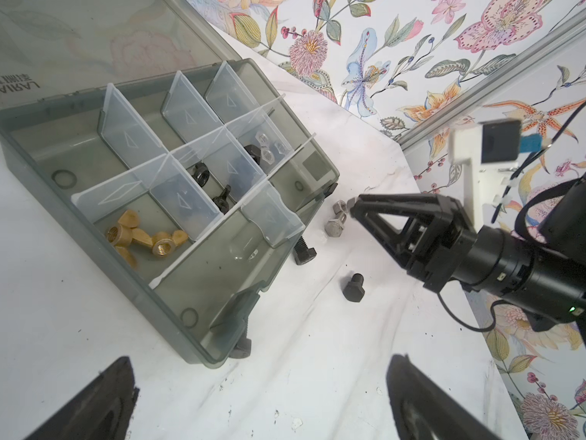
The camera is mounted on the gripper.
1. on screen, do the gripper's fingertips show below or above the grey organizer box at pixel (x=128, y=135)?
The gripper's fingertips appear below the grey organizer box at pixel (x=128, y=135) in the image.
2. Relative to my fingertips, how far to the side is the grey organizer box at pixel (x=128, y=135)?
For the grey organizer box at pixel (x=128, y=135): 10.6cm left.
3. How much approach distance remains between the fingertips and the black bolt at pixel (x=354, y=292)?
Approx. 20.4cm.
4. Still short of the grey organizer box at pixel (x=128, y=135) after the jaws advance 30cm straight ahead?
no
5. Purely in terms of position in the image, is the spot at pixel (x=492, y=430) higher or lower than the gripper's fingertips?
In the image, the spot at pixel (x=492, y=430) appears lower than the gripper's fingertips.
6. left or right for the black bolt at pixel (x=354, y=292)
The answer is right.
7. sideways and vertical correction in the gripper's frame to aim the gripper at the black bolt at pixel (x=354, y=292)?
The alignment correction needed for the black bolt at pixel (x=354, y=292) in the gripper's own frame is 12.4cm right and 14.1cm down.
